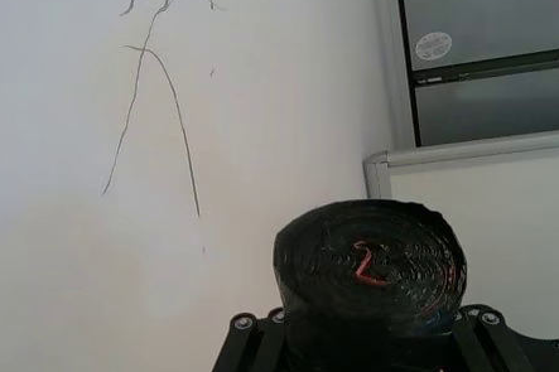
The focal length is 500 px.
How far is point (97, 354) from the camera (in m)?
0.24
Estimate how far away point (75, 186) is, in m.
0.22
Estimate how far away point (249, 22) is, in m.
0.39
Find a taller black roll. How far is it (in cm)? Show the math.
Position in the image: (369, 271)
Endpoints: (283, 301), (465, 282)
Size in pixels = √((465 - 283)² + (301 - 282)²) = 183 px
True size ≈ 4.6 cm
Depth = focal length × true size / size in pixels = 500 × 4.6 / 183 = 12.6 cm
